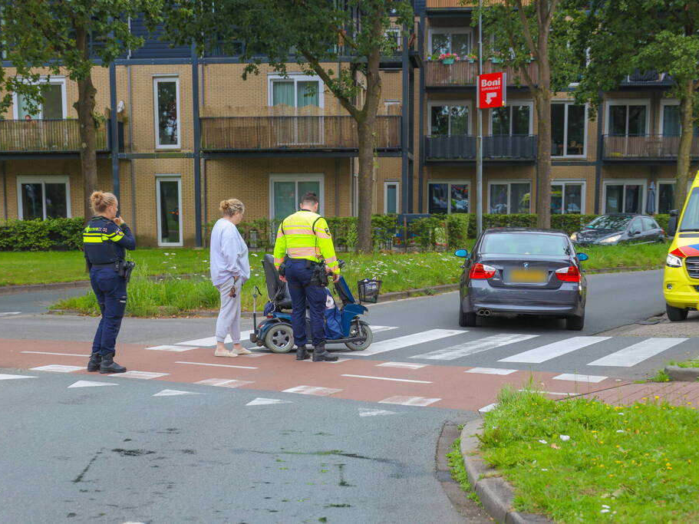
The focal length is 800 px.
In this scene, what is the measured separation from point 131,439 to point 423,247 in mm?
19726

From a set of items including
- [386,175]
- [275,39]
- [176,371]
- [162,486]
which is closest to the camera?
[162,486]

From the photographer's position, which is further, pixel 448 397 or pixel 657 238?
pixel 657 238

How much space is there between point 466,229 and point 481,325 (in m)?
16.2

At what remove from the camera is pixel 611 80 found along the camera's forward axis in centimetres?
2830

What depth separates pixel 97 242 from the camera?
27.1ft

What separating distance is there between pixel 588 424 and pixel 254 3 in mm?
18657

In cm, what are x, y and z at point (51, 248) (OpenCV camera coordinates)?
(-1074, -50, 2888)

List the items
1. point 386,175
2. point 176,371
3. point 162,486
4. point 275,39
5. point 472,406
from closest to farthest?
point 162,486
point 472,406
point 176,371
point 275,39
point 386,175

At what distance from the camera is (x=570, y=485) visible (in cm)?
442

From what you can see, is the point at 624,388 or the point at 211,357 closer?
the point at 624,388

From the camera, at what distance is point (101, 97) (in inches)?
1167

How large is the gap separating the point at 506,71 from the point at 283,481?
105ft

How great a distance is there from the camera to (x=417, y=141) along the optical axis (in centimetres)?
3554

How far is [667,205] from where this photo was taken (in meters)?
36.7

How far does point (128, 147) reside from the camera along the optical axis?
29734 millimetres

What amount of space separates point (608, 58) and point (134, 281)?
19857 millimetres

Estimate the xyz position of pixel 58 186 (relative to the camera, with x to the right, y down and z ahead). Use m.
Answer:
(-11.07, -2.89, 30.55)

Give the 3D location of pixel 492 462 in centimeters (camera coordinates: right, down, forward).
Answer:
(89, 125, 503)

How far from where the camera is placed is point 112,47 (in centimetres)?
1857

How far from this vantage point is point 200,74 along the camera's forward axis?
95.2ft

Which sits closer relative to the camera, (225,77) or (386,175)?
(225,77)

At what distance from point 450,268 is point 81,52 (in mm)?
10300
